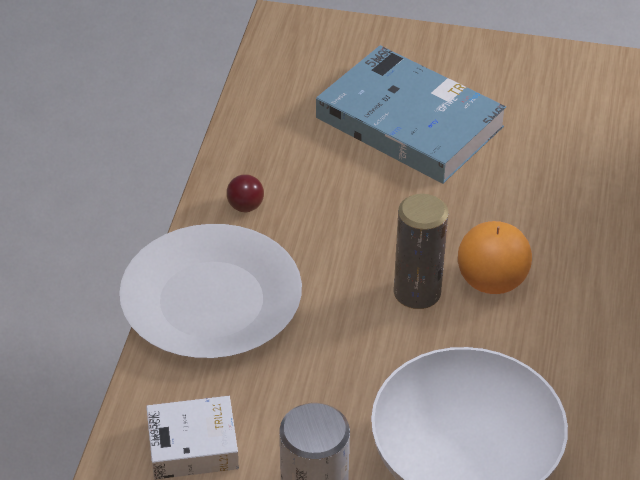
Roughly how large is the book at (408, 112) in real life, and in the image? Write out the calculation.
Actual size: about 19.8 cm
Edge pixels: (340, 78), (480, 148)
Apparent size = sqrt((480 - 340)^2 + (148 - 78)^2) = 157 px
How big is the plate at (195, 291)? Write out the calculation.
Actual size: about 19.9 cm
Edge pixels: (120, 291), (301, 291)
Apparent size = 301 - 120 = 181 px
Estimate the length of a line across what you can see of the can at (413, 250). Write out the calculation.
Actual size: about 5.1 cm
Edge pixels: (396, 250), (444, 252)
Apparent size = sqrt((444 - 396)^2 + (252 - 250)^2) = 48 px
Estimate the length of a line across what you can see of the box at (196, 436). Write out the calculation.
Actual size: about 8.5 cm
Edge pixels: (150, 442), (234, 432)
Apparent size = sqrt((234 - 150)^2 + (442 - 432)^2) = 85 px
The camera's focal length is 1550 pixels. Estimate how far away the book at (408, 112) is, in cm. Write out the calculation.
Depth = focal length * actual size / apparent size = 1550 * 19.8 / 157 = 195.5 cm
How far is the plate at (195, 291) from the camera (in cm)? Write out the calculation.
Depth = focal length * actual size / apparent size = 1550 * 19.9 / 181 = 170.4 cm
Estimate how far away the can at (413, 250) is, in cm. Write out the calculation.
Depth = focal length * actual size / apparent size = 1550 * 5.1 / 48 = 164.7 cm
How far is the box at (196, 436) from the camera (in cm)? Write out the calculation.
Depth = focal length * actual size / apparent size = 1550 * 8.5 / 85 = 155.0 cm
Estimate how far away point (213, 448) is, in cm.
154.7
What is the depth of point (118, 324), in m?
2.51
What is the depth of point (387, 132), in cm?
187.6
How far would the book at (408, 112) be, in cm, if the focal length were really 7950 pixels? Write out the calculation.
Depth = focal length * actual size / apparent size = 7950 * 19.8 / 157 = 1002.6 cm
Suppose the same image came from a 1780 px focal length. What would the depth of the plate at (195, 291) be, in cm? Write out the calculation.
Depth = focal length * actual size / apparent size = 1780 * 19.9 / 181 = 195.7 cm
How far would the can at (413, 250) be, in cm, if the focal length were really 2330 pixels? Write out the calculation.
Depth = focal length * actual size / apparent size = 2330 * 5.1 / 48 = 247.6 cm
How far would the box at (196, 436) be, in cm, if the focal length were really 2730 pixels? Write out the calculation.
Depth = focal length * actual size / apparent size = 2730 * 8.5 / 85 = 273.0 cm
